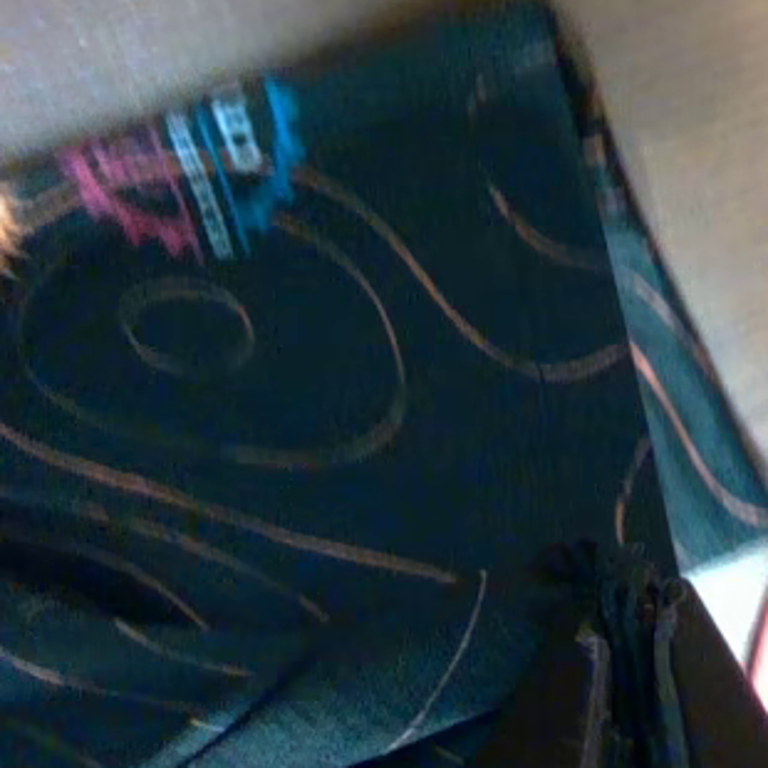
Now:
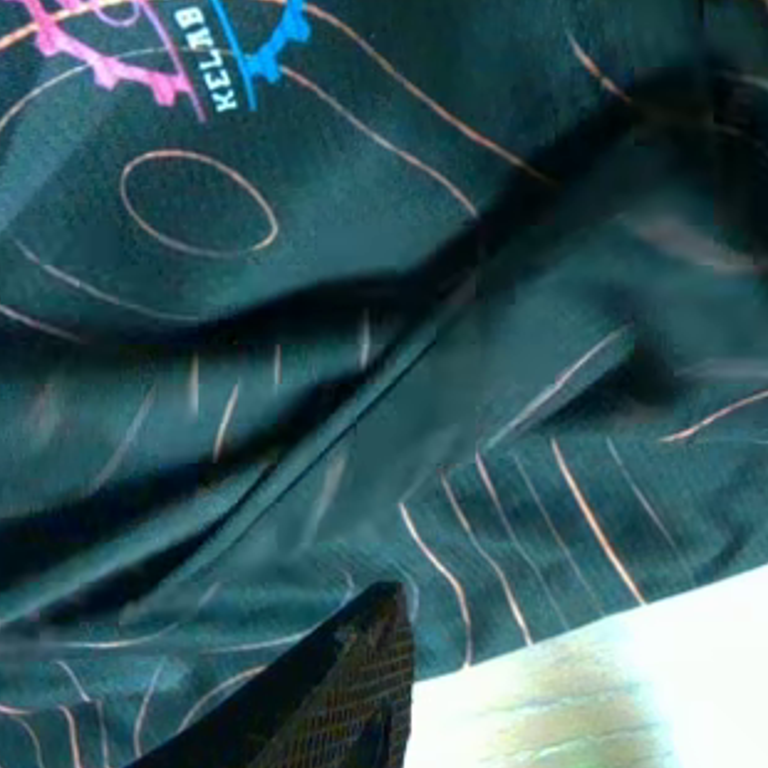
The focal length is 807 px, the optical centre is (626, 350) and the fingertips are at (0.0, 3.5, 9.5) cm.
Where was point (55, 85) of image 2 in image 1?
[94, 241]
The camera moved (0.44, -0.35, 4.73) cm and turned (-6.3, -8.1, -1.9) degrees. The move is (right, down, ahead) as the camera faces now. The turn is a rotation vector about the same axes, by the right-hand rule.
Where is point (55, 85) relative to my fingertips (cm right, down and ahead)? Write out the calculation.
Same point in image 1: (94, 241)
Lens distortion: small
With the camera's turn undone = (94, 241) rotated by (6.3, 8.1, 1.9) degrees = (241, 146)
Shift in x = 241 - 55 = 186 px
Pixels from centre = 241 - 626 = -385 px
Depth = (focal length × move right - pixels from centre × move ahead) / shift = (807 × 0.44 - (-385) × 4.73) / 186 = (355.08 - (-1821.05)) / 186 = 2176.13 / 186 = 11.7 cm
Right of the camera = (x - centre x) × depth / focal length = (55 - 626) × 11.7 / 807 = -8.3 cm
Down from the camera = (y - centre y) × depth / focal length = (85 - 350) × 11.7 / 807 = -3.8 cm
From the fingertips = (right, down, depth) - fingertips = (-8.3, -3.8, 11.7) - (0.0, 3.5, 9.5) = (-8.3, -7.3, 2.2) cm
Between the fingers? no
